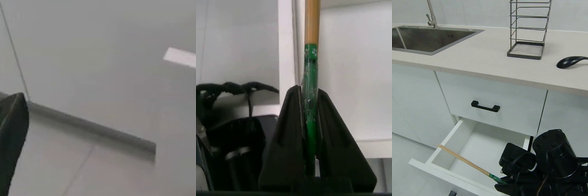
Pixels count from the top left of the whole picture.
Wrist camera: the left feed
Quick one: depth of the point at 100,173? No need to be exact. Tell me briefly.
The depth of the point at 100,173 is 88 centimetres.

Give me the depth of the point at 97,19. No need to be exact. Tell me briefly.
The estimated depth of the point at 97,19 from the camera is 65 centimetres.

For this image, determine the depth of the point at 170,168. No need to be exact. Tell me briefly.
Seen from the camera, the point at 170,168 lies at a depth of 44 centimetres.

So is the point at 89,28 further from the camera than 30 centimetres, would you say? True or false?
true

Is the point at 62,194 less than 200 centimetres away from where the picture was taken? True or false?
true

